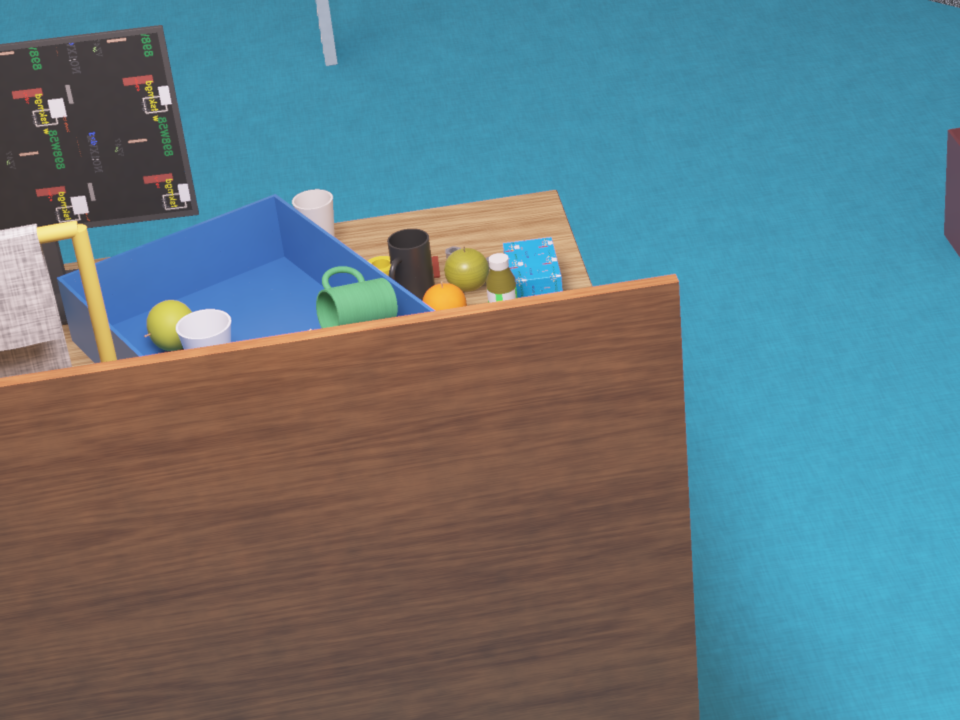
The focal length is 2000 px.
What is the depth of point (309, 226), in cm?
327.2
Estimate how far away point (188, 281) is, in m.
3.328
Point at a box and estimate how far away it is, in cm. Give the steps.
Location: (534, 266)
Edges: (511, 270), (557, 263)
Apparent span = sqrt((557 - 511)^2 + (270 - 263)^2) = 47 px
Actual span: about 7.3 cm
Distance from the camera = focal length * actual span / apparent span = 2000 * 7.3 / 47 = 310.6 cm
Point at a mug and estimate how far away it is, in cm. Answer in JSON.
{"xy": [411, 260], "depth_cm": 320.4}
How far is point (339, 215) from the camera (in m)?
4.828
